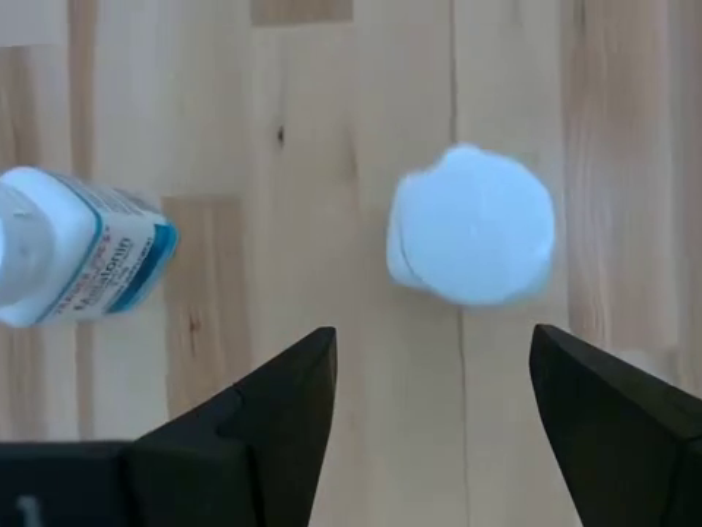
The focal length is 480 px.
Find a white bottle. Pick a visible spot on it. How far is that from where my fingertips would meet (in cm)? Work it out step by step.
Where the fingertips would meet: pixel (439, 349), depth ≈ 10.9 cm
White bottle: pixel (46, 248), depth ≈ 14.6 cm
Ahead = object depth - fingertip depth = 14.6 - 10.9 = 3.7 cm
Right of the fingertips ≈ -11.9 cm
Down from the fingertips ≈ -2.5 cm
Total distance = sqrt(ahead^2 + right^2 + down^2) = sqrt(3.7^2 + (-11.9)^2 + (-2.5)^2) = 12.7 cm
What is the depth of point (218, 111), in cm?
21.3
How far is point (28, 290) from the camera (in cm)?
14.8
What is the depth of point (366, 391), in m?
0.206
